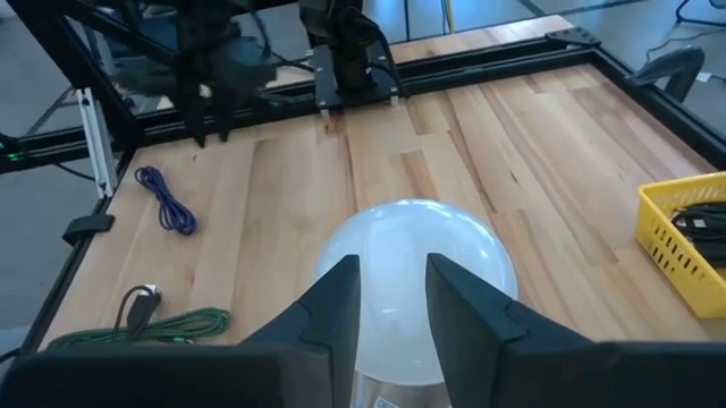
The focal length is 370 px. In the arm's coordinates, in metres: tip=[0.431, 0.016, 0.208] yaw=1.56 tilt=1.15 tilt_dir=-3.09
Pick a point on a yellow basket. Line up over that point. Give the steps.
Yellow basket: at (666, 196)
Going straight down, the gripper lands at: (405, 338)
Offset right in the picture ≈ 0.236 m
Offset up in the picture ≈ 0.170 m
Picture right, in the arm's axes = (cos(yaw), sin(yaw)) = (cos(1.56), sin(1.56)) = (0.011, 1.000)
Picture up, in the arm's axes = (-sin(yaw), cos(yaw)) = (-1.000, 0.011)
Move = offset right · picture right + offset up · picture up = 0.236 · (0.011, 1.000) + 0.170 · (-1.000, 0.011) = (-0.167, 0.238) m
Target = tip + move = (0.431, 0.016) + (-0.167, 0.238) = (0.264, 0.254) m
Distance to move = √((-0.167)² + 0.238²) = 0.291 m
Already lined up (within 0.02 m)? 0.291 ≥ 0.02, so no
